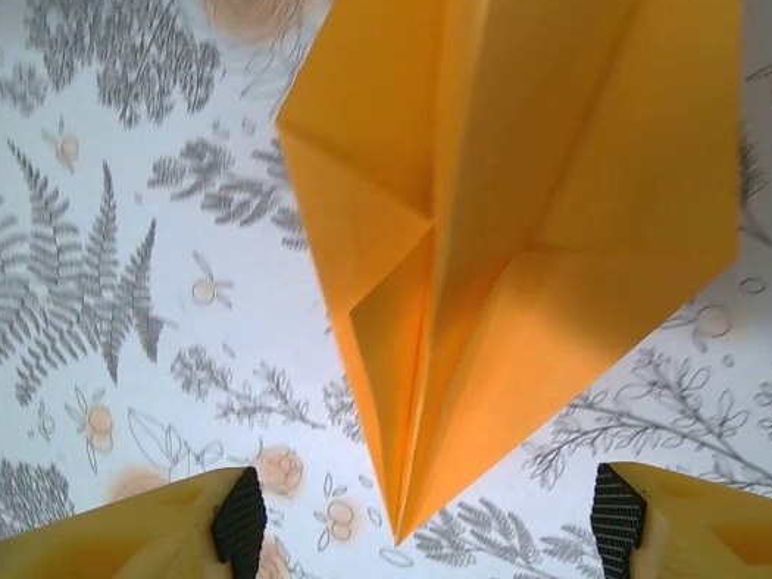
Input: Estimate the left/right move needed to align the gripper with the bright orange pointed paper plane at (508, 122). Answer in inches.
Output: Right 0.7 in
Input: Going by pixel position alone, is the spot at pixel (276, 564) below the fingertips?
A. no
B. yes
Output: B.
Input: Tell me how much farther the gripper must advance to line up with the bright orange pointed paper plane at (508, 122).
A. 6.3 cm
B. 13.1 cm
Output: A.
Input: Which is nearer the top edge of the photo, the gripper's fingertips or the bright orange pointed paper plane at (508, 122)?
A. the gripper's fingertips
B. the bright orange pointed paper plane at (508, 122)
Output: B.
